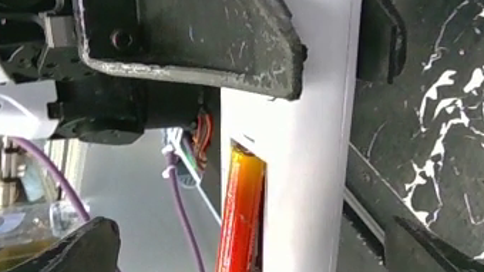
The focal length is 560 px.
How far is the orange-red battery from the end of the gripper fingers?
1.6 centimetres
